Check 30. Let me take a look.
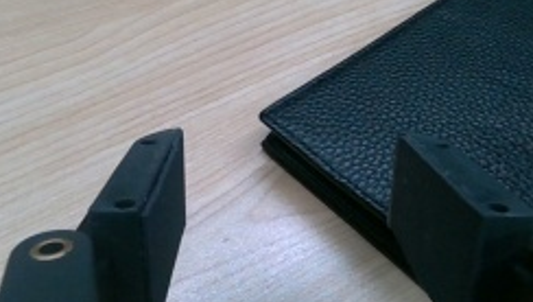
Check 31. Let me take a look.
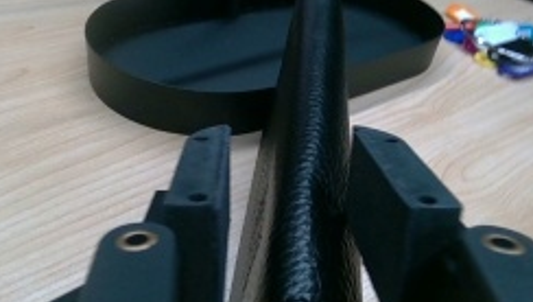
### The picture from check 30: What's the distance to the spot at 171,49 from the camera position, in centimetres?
I'd estimate 20.9 cm.

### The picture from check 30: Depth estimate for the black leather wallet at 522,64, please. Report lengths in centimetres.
About 17.6 cm from the camera.

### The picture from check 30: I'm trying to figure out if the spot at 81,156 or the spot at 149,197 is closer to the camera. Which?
The spot at 149,197, I think.

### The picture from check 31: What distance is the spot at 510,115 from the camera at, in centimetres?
Depth: 34.6 cm.

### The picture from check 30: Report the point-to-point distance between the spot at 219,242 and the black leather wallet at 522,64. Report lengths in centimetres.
That's roughly 12.7 cm.

